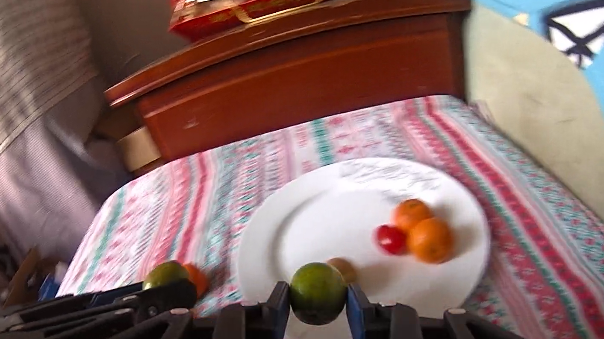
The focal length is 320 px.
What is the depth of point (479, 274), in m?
0.191
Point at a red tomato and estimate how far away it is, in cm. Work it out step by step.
Position in the image: (390, 238)
Edge pixels: (390, 224), (390, 255)
Size in pixels = 255 - 224 = 31 px
Actual size: about 2.3 cm
Distance from the camera = focal length * actual size / size in pixels = 320 * 2.3 / 31 = 23.7 cm
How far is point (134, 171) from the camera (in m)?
0.565
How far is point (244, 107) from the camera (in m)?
0.390
